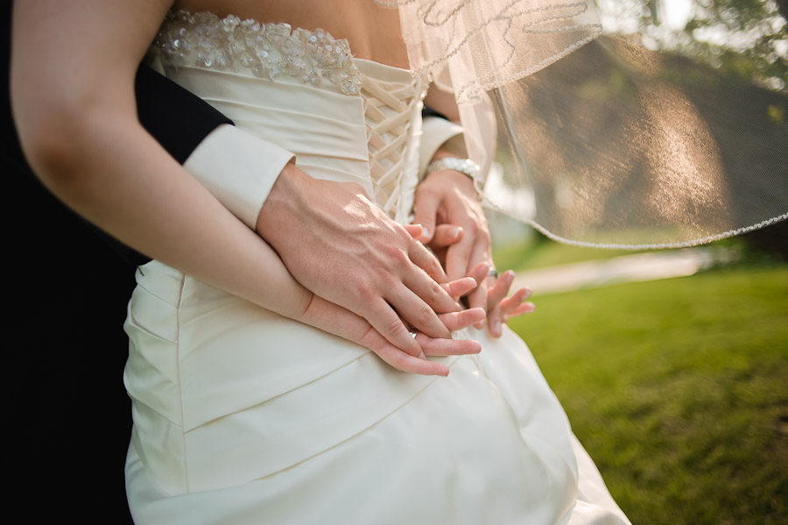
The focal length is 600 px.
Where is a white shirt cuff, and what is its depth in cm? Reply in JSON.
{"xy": [237, 169], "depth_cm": 46.2}
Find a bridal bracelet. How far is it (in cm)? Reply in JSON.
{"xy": [454, 166], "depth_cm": 74.8}
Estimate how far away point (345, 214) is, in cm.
49.2
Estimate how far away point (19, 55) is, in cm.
38.2
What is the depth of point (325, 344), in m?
0.499
